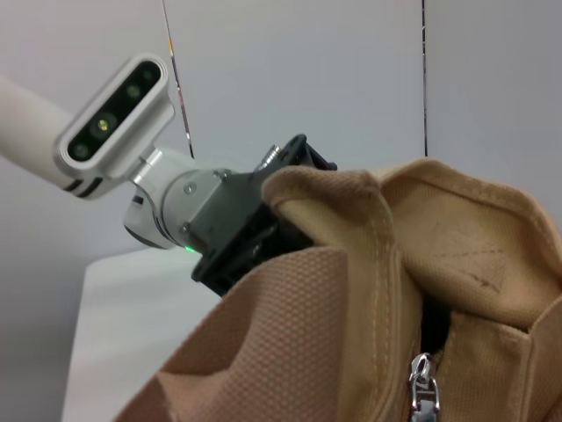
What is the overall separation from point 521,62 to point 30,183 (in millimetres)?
669

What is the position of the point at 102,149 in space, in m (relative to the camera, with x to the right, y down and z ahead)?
(-0.104, -0.036, 0.301)

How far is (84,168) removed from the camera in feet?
0.983

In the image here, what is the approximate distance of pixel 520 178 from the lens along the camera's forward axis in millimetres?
751

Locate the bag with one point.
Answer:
(351, 308)

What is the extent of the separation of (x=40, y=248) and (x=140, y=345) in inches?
10.26

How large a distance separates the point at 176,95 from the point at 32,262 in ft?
1.033

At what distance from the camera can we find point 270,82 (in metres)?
0.822

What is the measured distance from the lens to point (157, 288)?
2.331 feet

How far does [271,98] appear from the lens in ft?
2.726

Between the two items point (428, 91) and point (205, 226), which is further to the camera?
point (428, 91)

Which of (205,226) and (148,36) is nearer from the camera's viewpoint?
(205,226)

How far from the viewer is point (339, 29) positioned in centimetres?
82.6

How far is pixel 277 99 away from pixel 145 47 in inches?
8.23

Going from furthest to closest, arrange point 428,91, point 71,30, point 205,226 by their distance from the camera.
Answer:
point 428,91 > point 71,30 > point 205,226

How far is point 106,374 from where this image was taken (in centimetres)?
56.3

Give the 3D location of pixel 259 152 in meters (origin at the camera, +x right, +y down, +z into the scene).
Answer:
(-0.044, -0.097, 0.854)

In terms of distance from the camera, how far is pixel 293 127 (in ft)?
2.812
